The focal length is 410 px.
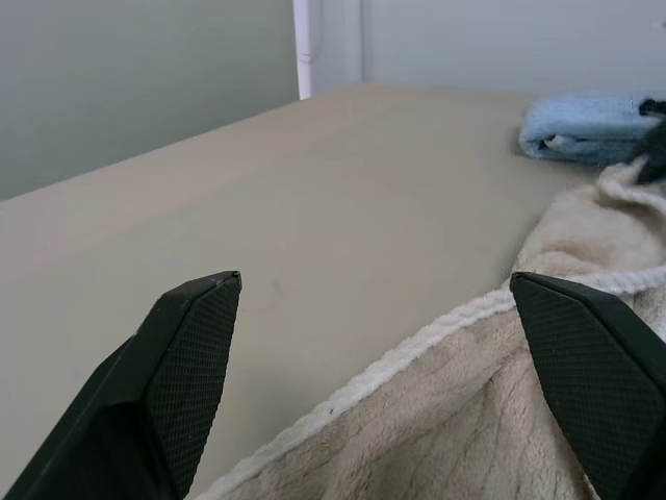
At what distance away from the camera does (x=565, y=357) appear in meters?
0.08

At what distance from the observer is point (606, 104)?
0.41 m

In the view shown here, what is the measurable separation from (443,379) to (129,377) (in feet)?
0.39

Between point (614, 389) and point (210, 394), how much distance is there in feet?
0.23

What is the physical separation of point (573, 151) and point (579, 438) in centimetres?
41.3

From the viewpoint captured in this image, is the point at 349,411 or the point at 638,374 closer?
the point at 638,374

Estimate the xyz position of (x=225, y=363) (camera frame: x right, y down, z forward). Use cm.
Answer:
(-2.5, 2.5, 9.3)

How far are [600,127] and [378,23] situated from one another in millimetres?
690

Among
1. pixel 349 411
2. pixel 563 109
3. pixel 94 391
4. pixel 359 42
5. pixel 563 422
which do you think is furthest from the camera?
pixel 359 42

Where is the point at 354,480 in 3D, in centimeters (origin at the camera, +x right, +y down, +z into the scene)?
(0.6, 7.3, 13.3)

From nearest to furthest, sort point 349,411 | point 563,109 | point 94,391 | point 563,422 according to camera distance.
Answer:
point 94,391 < point 563,422 < point 349,411 < point 563,109

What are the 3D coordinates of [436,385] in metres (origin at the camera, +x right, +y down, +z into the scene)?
(0.037, 0.048, 0.153)

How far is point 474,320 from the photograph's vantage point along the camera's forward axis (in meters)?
0.16

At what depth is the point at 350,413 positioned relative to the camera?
14.9cm

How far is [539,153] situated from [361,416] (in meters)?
0.39

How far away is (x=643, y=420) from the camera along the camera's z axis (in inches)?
2.39

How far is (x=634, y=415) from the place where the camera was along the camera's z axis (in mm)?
62

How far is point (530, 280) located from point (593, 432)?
0.118 feet

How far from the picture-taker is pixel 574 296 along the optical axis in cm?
7.9

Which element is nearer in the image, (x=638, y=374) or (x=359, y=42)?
(x=638, y=374)

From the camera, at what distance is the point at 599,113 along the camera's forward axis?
0.40 meters

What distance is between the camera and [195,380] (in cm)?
7.4

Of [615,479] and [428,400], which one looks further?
[428,400]
